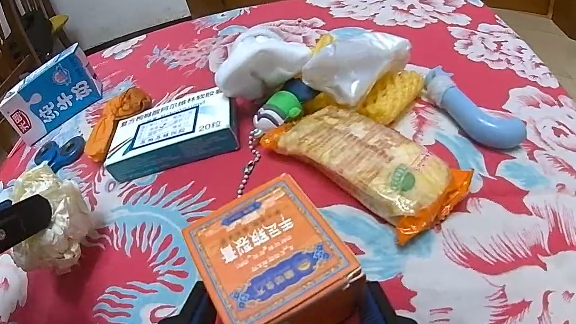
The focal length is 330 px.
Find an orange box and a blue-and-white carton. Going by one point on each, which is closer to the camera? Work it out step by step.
Orange box: pixel (280, 276), depth ≈ 9.5 cm
Blue-and-white carton: pixel (55, 91), depth ≈ 25.6 cm
Comparison: 9.5 < 25.6
Answer: orange box
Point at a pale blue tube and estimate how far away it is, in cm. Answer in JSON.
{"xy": [496, 132], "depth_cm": 15.2}
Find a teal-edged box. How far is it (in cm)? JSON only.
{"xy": [191, 127], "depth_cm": 18.7}
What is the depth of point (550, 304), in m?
0.106
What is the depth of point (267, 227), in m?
0.105
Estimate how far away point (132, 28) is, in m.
1.612
